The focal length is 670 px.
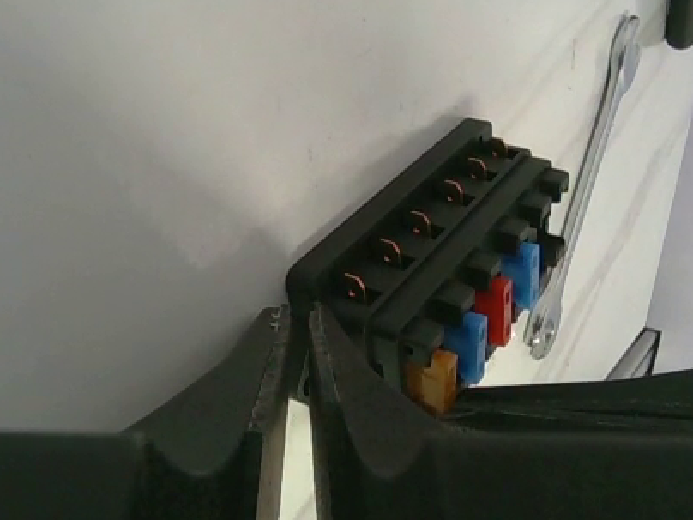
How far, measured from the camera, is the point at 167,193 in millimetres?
115

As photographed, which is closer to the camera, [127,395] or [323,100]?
[127,395]

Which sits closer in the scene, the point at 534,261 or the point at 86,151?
the point at 86,151

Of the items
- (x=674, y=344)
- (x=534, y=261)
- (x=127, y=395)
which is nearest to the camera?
(x=127, y=395)

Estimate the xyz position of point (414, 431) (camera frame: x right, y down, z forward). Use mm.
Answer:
(8, 21, 84)

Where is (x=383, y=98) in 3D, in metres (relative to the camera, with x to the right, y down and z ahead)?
(0.009, -0.040, 0.166)

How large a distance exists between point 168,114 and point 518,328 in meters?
0.23

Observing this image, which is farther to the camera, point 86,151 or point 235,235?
point 235,235

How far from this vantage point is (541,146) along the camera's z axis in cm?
27.5

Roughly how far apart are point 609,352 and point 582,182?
0.766 feet

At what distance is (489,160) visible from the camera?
0.20m

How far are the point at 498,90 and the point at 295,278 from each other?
0.373ft

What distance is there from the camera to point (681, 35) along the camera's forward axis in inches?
15.88

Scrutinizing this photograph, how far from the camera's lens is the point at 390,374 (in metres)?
0.10

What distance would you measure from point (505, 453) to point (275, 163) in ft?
0.35

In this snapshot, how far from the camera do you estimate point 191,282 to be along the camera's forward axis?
0.13 metres

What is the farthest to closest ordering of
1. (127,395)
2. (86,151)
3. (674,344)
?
(674,344) > (127,395) > (86,151)

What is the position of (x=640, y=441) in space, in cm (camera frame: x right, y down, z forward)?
(1.5, 0.9, 3.6)

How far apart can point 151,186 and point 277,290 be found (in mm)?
46

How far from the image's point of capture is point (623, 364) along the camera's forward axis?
0.59 metres

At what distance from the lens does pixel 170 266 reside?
120 mm

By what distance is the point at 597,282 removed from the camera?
428 millimetres
